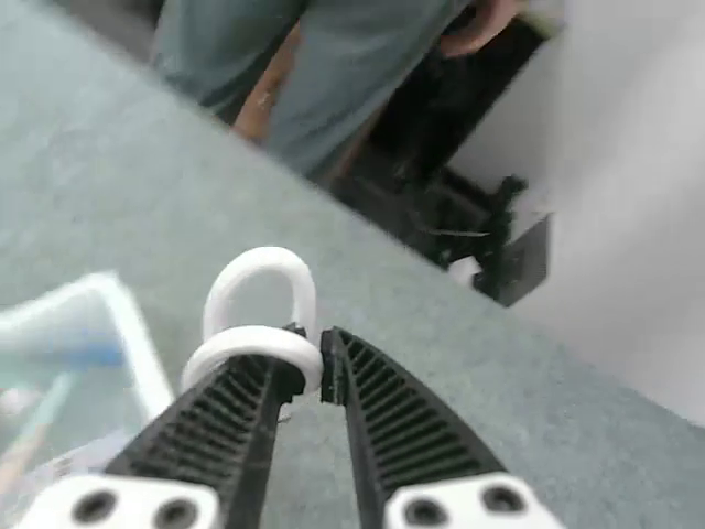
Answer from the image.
The depth at pixel column 288, row 456 is 0.374 meters.
The depth at pixel column 21, row 476 is 0.307 meters.
The depth at pixel column 311, row 435 is 0.388 meters.
The depth at pixel column 607, row 30 is 1.305 meters.
The depth at pixel column 446, row 148 is 1.685 meters.
